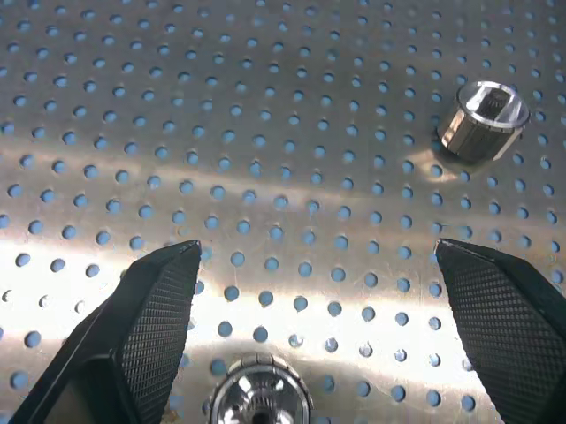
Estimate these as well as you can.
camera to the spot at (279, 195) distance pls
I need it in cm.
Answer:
That's 20.3 cm.
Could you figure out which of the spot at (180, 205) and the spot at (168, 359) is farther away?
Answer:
The spot at (180, 205) lies farther out.
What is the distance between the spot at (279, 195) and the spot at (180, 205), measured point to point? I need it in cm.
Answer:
That's roughly 5.6 cm.
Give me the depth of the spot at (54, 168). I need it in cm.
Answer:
I'd say 19.8 cm.
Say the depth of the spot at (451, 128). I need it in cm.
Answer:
It's about 21.0 cm away.
